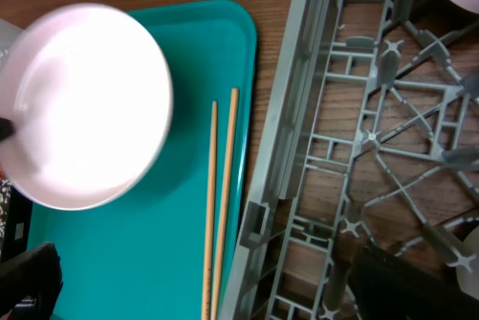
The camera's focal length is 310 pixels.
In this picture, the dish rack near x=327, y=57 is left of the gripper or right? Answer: right
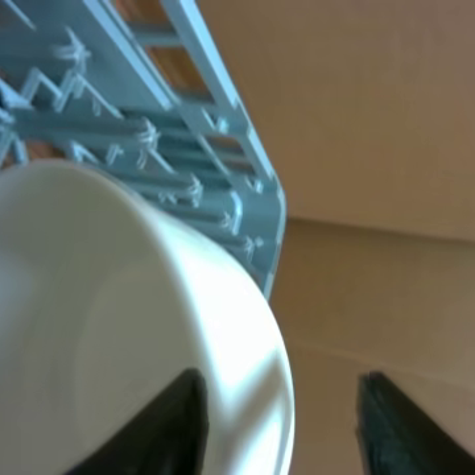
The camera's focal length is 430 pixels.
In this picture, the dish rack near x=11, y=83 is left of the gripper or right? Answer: left
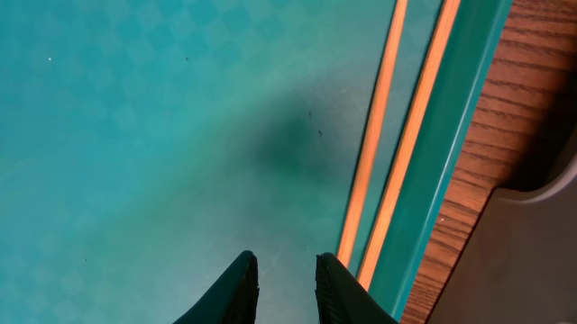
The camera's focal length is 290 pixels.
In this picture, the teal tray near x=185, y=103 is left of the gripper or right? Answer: left
